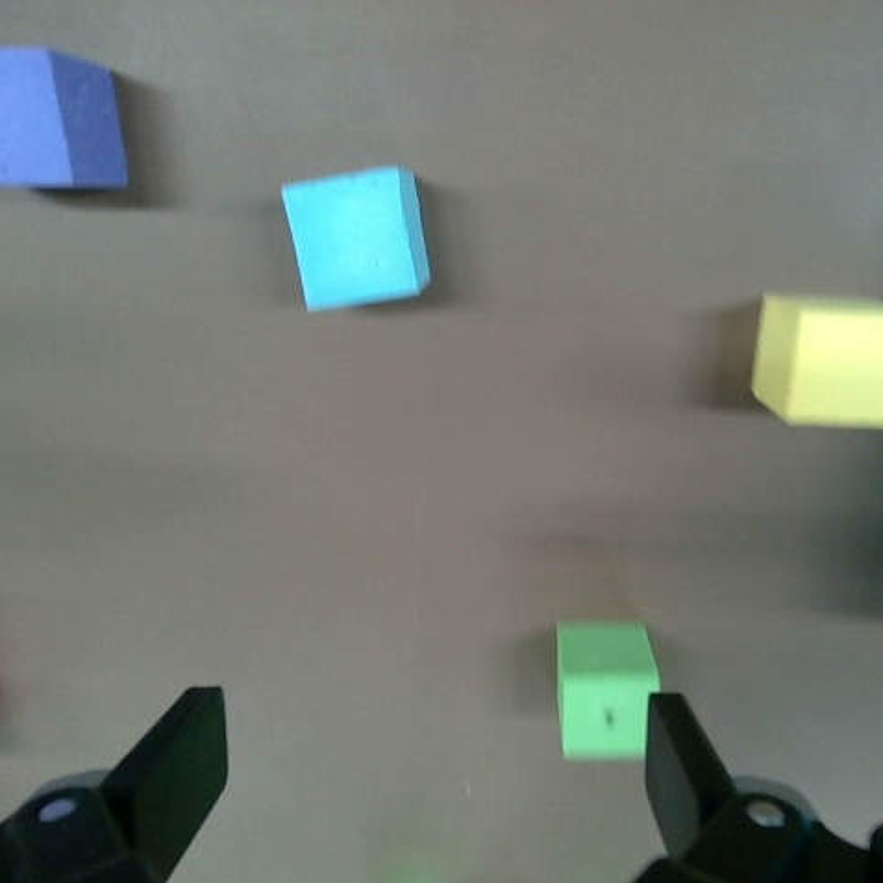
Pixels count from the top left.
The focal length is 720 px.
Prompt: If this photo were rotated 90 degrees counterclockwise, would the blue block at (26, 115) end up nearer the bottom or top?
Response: bottom

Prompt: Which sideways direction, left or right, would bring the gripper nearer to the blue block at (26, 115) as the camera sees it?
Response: left

